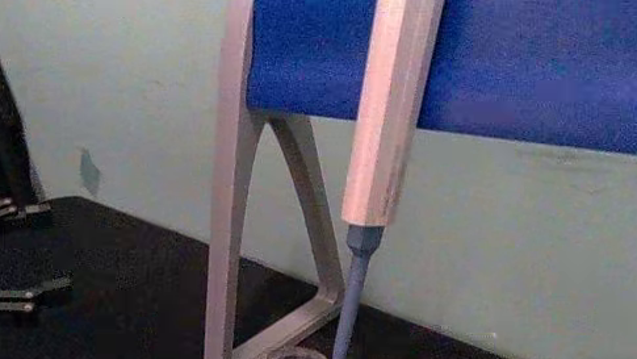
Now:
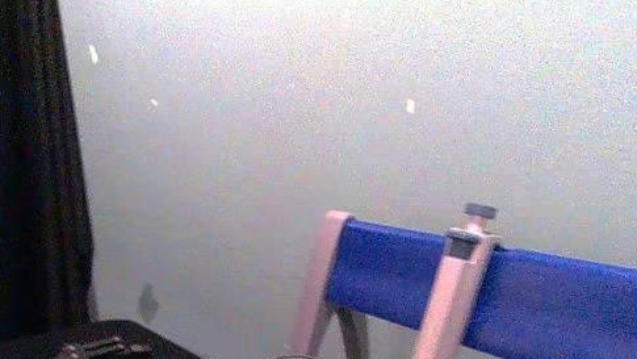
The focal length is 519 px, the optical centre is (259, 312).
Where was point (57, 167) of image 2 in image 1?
out of view
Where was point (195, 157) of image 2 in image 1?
out of view
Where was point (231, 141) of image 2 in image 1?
out of view
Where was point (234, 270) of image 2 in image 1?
[167, 111]
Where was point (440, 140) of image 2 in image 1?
out of view
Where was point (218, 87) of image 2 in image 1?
out of view
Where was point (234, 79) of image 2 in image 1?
out of view
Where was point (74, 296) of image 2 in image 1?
[12, 179]
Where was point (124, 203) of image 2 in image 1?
[34, 53]
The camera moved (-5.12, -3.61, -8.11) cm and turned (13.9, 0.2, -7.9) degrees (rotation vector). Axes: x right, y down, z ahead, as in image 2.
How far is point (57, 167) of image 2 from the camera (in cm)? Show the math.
Match in image 1: out of view, so can't triangulate
Depth by eye ≈ 94.7 cm
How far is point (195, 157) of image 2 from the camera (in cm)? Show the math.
Match in image 1: out of view, so can't triangulate
Depth by eye ≈ 71.5 cm
